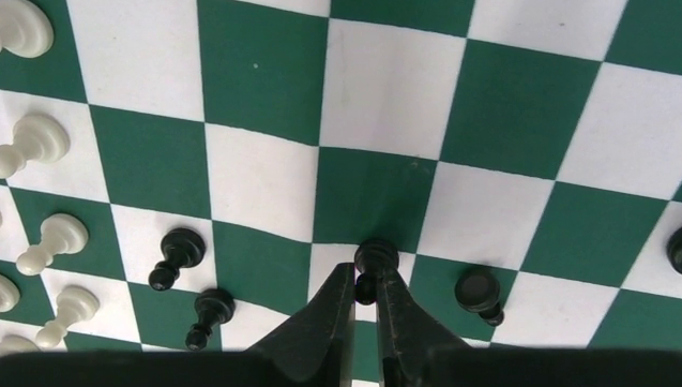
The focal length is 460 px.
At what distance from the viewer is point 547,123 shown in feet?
0.430

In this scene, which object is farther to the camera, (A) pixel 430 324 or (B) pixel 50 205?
(B) pixel 50 205

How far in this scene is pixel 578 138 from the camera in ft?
0.432

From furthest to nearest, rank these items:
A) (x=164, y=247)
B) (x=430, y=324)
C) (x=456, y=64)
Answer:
(x=164, y=247), (x=456, y=64), (x=430, y=324)

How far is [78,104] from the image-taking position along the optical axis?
5.99 inches

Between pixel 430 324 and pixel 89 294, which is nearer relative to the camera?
pixel 430 324

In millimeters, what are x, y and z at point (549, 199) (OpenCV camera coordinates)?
(67, 2, 143)

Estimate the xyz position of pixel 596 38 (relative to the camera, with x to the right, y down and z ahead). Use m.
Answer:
(0.067, -0.040, 0.118)

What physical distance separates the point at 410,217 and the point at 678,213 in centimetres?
8.5

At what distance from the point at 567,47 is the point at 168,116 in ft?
0.387

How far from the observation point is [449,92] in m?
0.131

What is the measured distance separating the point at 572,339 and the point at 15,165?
0.652 ft

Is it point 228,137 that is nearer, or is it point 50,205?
point 228,137

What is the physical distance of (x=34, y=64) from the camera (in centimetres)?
14.7

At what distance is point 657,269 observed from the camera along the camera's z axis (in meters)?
0.149

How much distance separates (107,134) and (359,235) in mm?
88

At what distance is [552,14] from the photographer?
11.7 centimetres

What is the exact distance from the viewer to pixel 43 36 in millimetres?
138

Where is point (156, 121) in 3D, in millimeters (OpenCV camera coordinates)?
(-57, -22, 151)

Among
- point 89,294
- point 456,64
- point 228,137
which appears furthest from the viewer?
point 89,294

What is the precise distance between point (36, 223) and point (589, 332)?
214mm

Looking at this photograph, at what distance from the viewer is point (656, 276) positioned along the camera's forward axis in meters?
0.151

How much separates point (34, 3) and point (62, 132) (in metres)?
0.039
